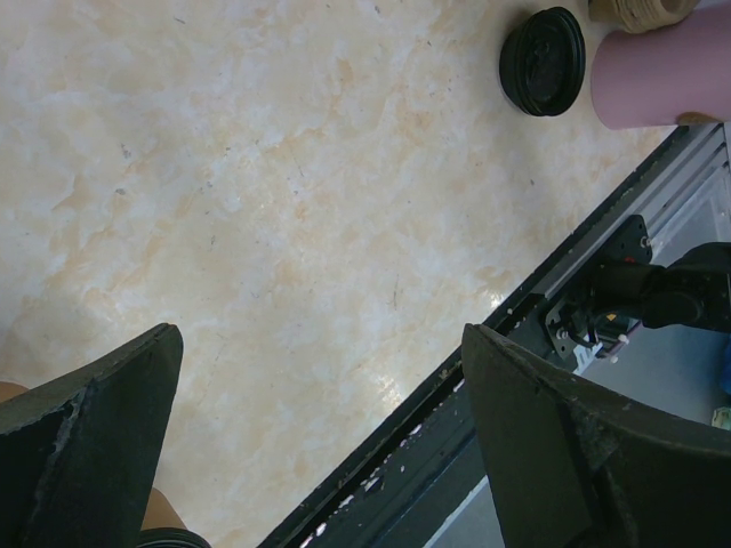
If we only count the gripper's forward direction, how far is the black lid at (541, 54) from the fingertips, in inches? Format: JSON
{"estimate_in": 14}

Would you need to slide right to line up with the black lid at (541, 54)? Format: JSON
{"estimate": true}

